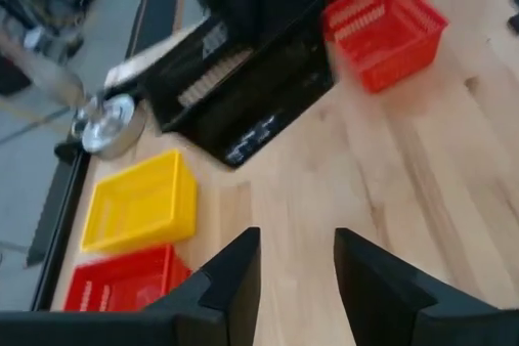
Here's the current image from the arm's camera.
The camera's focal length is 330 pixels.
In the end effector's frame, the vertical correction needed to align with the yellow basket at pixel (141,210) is 0.146 meters down.
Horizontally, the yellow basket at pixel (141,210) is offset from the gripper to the left.
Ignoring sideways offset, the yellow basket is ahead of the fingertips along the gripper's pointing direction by 0.357 meters.
